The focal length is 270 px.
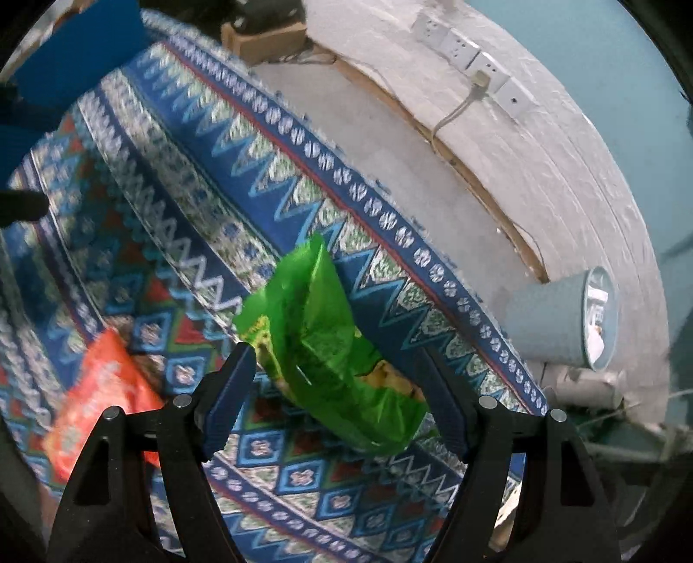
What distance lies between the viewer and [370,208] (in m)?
0.161

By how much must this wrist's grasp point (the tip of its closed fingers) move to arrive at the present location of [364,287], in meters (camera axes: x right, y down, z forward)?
(0.016, -0.032, 0.035)

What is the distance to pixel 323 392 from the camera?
0.111 metres

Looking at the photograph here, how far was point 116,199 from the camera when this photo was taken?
0.147 m

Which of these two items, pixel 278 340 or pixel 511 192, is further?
pixel 511 192

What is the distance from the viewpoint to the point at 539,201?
506 millimetres

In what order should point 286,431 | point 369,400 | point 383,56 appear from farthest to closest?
point 383,56 → point 286,431 → point 369,400

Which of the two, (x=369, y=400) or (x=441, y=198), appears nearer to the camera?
(x=369, y=400)

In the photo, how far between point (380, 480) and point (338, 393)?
0.355 feet

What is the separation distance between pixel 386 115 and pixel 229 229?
0.686 meters

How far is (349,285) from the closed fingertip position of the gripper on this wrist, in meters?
0.049

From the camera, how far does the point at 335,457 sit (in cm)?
15.4

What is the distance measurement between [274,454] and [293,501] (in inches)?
1.74

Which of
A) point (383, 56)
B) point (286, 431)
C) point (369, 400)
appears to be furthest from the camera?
point (383, 56)

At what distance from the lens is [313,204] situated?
161 mm

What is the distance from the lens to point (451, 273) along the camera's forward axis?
0.165 metres

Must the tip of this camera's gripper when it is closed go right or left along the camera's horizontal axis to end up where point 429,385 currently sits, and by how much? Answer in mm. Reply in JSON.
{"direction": "right", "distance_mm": 35}

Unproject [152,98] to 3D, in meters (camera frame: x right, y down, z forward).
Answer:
(-0.163, -0.162, 0.153)

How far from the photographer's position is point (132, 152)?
150 millimetres

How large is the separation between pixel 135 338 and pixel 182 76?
0.729 feet

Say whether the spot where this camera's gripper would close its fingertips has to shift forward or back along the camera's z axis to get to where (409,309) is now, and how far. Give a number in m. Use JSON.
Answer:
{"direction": "forward", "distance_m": 0.033}

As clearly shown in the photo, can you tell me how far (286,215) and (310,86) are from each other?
0.703 m

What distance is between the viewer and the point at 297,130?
158mm

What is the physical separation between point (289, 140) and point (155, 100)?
143 millimetres

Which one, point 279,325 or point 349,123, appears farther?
point 349,123

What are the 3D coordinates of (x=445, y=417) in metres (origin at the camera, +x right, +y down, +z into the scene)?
(0.037, 0.046, 0.076)

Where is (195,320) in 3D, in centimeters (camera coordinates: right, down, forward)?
(-9.0, 2.6, 15.4)
